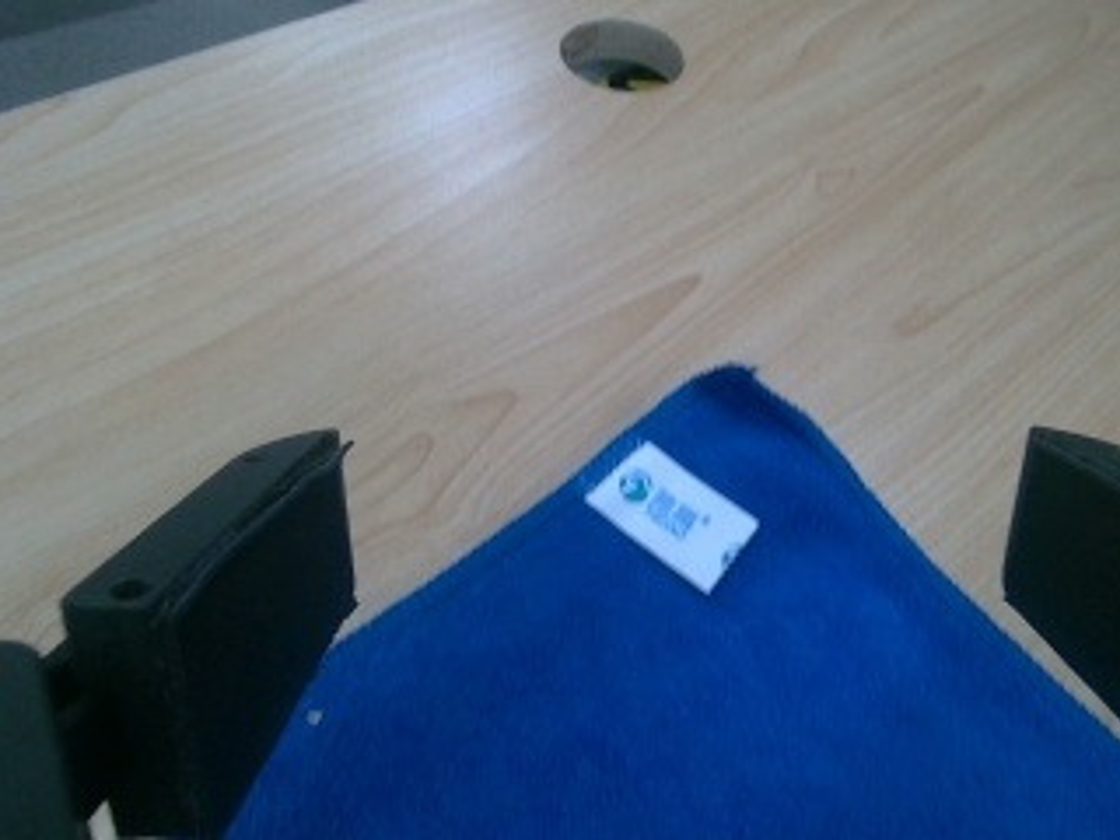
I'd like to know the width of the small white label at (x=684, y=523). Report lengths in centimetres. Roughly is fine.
About 2 cm

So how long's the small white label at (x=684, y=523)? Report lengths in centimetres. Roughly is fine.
About 4 cm

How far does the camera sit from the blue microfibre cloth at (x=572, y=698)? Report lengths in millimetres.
About 162 mm

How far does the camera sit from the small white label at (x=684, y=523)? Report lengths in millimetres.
About 185 mm

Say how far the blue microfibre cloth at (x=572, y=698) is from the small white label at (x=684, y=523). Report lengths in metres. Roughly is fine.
About 0.05 m

